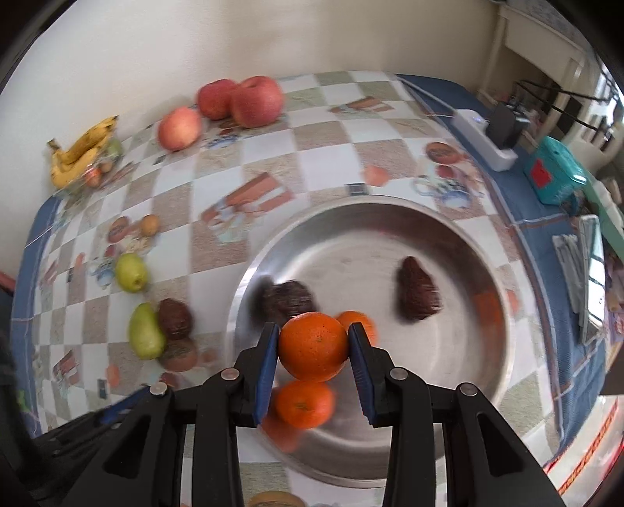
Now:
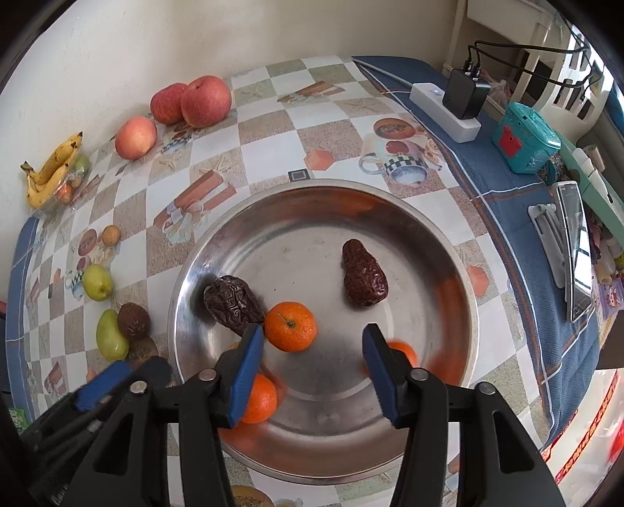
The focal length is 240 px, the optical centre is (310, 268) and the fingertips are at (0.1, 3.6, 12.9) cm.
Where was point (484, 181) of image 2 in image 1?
[519, 210]
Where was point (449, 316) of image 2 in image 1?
[487, 334]
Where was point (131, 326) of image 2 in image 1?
[176, 324]
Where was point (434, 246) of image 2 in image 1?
[479, 268]
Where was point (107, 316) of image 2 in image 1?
[142, 310]
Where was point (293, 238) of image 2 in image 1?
[352, 250]
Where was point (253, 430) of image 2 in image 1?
[302, 434]
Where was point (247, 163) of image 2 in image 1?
[305, 169]
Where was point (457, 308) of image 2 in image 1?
[494, 327]
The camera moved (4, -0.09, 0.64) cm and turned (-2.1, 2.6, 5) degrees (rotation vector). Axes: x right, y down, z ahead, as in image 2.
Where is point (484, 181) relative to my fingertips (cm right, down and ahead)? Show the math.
Same point in image 1: (519, 210)
Lens distortion: too large to triangulate
Estimated depth ≈ 20.2 cm
Right of the camera ≈ 19.4 cm
Down from the camera ≈ -9.6 cm
Offset = (right, down, depth) - fingertips = (19.4, -9.6, 20.2) - (0.1, 3.6, 12.9) = (19.3, -13.2, 7.3) cm
Between the fingers? no
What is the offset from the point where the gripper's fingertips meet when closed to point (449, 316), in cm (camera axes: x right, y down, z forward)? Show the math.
Same point in image 1: (487, 334)
Lens distortion: too large to triangulate
Estimated depth ≈ 15.8 cm
Right of the camera ≈ 10.6 cm
Down from the camera ≈ 3.7 cm
Offset = (right, down, depth) - fingertips = (10.6, 3.7, 15.8) - (0.1, 3.6, 12.9) = (10.5, 0.1, 2.9) cm
Between the fingers? no
